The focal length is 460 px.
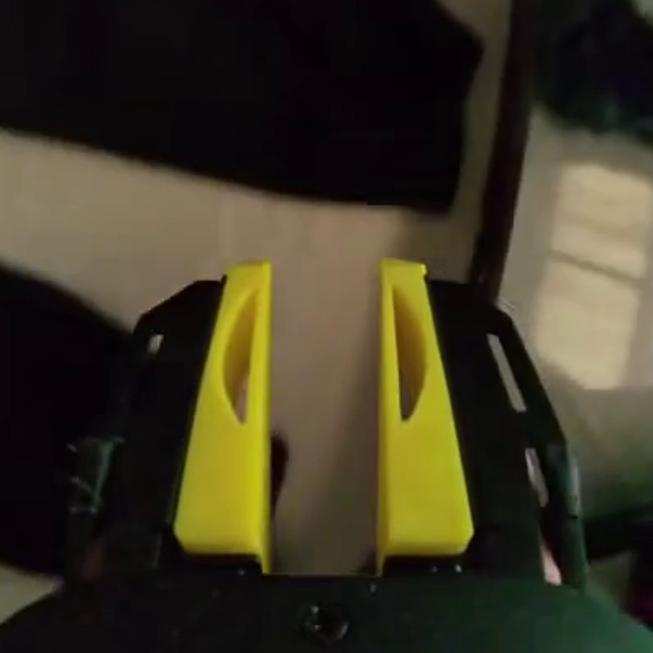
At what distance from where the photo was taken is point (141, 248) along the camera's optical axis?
0.929ft

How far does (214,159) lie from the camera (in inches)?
11.12

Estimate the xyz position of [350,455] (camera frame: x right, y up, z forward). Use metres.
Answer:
(0.017, -0.090, 0.318)

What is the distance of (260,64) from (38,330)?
236 mm

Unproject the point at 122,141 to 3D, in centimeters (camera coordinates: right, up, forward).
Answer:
(-13.7, 12.1, 27.2)

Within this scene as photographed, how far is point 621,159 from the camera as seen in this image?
0.270 metres

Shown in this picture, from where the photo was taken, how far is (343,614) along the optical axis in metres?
0.050

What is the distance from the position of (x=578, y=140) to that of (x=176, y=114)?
0.890 ft

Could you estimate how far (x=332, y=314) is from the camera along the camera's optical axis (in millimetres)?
307

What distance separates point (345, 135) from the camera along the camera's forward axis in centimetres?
29.1

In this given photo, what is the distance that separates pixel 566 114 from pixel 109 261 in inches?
12.29

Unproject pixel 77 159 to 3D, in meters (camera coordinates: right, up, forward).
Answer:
(-0.170, 0.109, 0.271)

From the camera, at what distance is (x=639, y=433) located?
28.9 centimetres

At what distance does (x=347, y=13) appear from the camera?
0.916 feet

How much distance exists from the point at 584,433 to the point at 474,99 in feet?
0.832

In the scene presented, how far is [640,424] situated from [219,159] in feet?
1.153

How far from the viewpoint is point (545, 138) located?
25.9cm

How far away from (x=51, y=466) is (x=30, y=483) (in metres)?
0.024
